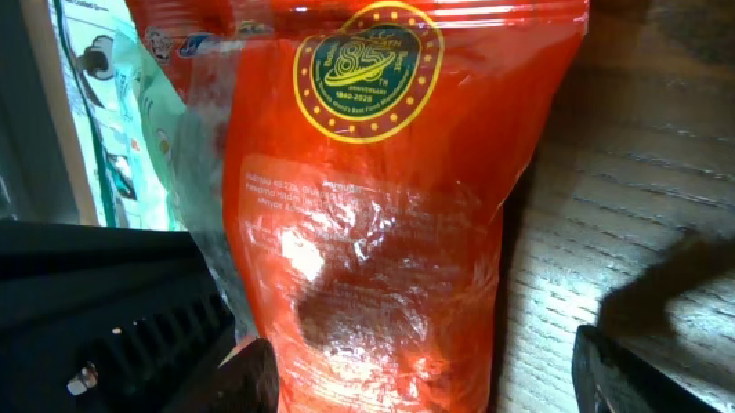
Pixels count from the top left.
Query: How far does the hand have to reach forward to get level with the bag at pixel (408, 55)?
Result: 0.7 inches
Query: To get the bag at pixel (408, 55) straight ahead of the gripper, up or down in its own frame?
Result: Up
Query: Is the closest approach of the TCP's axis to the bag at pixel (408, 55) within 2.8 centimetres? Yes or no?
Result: No
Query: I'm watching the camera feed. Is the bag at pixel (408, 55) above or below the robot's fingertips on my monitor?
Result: Above
